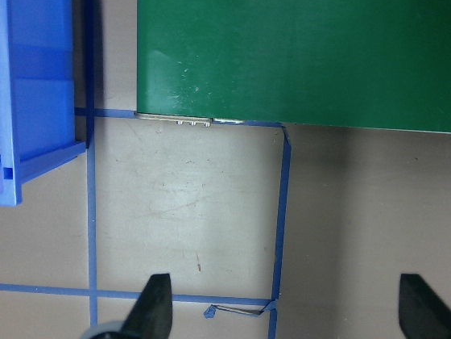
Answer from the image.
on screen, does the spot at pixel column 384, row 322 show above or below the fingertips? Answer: Below.
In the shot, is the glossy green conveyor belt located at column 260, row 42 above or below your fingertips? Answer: Above.
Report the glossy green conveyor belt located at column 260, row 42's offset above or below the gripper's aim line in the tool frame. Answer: 13.7 centimeters up.
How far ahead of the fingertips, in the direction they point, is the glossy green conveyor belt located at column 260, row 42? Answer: Around 23.0 centimeters.
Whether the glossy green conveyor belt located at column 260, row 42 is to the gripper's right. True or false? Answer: False.
